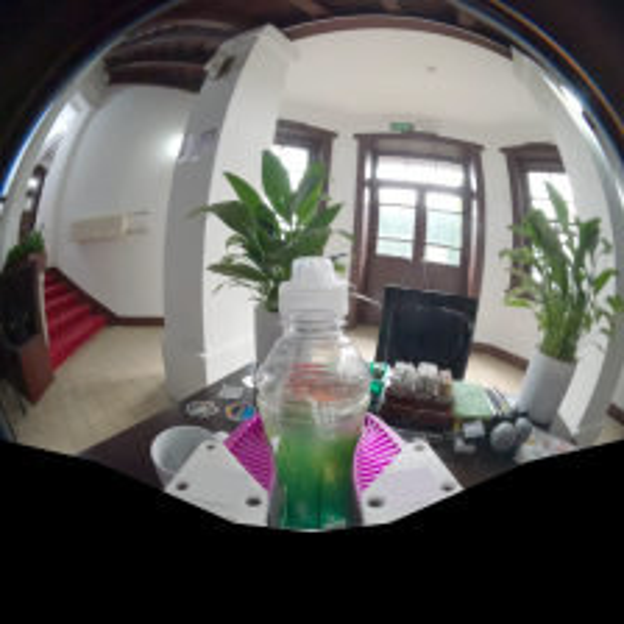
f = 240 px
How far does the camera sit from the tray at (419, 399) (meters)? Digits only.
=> 0.43
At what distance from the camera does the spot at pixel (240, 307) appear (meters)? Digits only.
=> 1.39
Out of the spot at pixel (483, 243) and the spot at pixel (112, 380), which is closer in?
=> spot at pixel (112, 380)
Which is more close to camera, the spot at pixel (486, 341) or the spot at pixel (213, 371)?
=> spot at pixel (213, 371)
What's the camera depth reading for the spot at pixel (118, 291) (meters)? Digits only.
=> 2.35
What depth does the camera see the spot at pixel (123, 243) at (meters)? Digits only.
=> 2.25
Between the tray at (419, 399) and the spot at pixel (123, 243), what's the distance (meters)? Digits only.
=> 3.33
